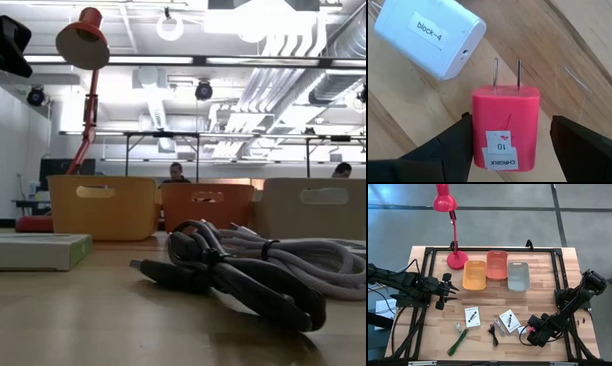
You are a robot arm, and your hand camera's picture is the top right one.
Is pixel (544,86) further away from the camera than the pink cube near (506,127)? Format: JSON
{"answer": true}
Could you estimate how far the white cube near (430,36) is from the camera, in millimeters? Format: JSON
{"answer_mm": 87}
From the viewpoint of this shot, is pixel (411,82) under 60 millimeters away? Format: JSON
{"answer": false}
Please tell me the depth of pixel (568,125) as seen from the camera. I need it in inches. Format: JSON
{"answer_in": 3.3}
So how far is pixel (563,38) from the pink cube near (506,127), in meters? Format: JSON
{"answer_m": 0.062}
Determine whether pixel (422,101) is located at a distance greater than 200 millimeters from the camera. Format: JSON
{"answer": false}
